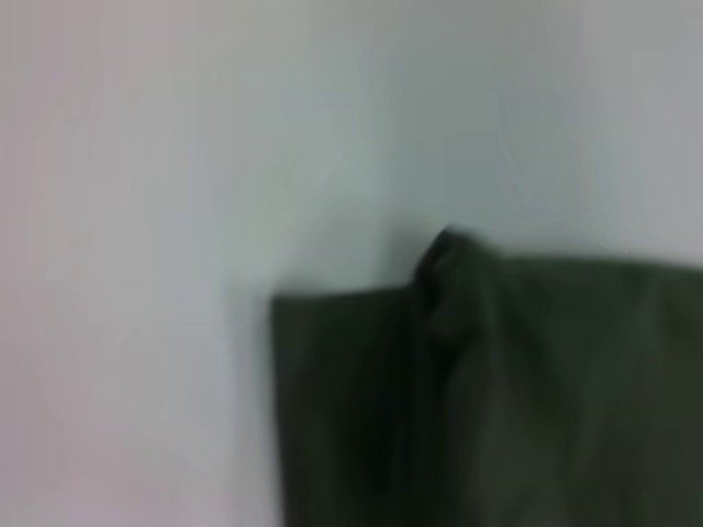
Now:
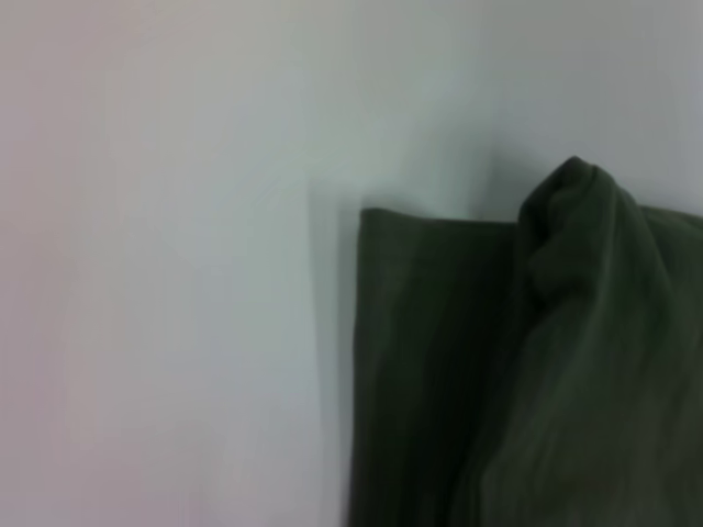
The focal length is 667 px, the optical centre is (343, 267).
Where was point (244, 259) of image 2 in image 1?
[180, 346]
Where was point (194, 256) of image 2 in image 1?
[137, 349]
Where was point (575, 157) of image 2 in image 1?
[452, 224]
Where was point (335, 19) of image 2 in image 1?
[239, 136]
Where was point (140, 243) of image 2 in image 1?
[89, 345]
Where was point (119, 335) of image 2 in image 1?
[78, 425]
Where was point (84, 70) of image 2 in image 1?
[29, 211]
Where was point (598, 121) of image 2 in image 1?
[479, 185]
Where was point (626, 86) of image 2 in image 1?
[501, 152]
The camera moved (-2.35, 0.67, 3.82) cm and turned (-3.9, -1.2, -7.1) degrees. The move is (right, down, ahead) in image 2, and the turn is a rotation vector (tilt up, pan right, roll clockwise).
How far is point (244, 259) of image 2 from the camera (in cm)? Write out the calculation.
Same point in image 1: (180, 346)
Lens distortion: small
Without the rotation = (180, 346) rotated by (3.9, 1.2, 7.1) degrees = (190, 280)
Disparity in x = 190 - 244 = -54 px
Pixels from centre = 190 - 343 = -153 px
Depth = (focal length * move right - pixels from centre * move ahead) / disparity = (667 * (-2.35) - (-153) * 3.82) / (-54) = (-1567.45 - (-584.46)) / (-54) = -982.99 / (-54) = 18.2 cm
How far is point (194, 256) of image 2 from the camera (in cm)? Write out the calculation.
Same point in image 1: (137, 349)
Lens distortion: small
Without the rotation = (137, 349) rotated by (3.9, 1.2, 7.1) degrees = (147, 278)
Disparity in x = 147 - 194 = -47 px
Pixels from centre = 147 - 343 = -196 px
Depth = (focal length * move right - pixels from centre * move ahead) / disparity = (667 * (-2.35) - (-196) * 3.82) / (-47) = (-1567.45 - (-748.72)) / (-47) = -818.73 / (-47) = 17.4 cm
